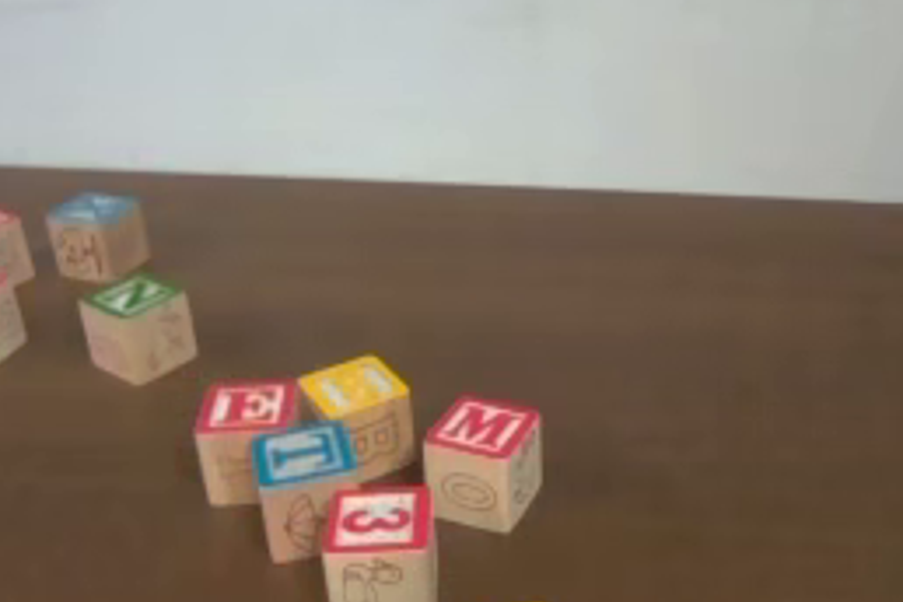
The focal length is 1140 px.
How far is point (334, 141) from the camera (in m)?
0.63
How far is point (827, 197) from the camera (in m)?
0.63
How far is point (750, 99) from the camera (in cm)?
60.4
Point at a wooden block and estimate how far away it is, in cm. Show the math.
Pixel: (488, 435)
Opposite edges: (471, 522), (495, 402)
Size in pixels = √((495 − 471)² + (522 − 402)²) = 122 px
True size ≈ 4.1 cm
Distance = focal length × true size ÷ size in pixels = 1140 × 4.1 ÷ 122 = 38.3 cm
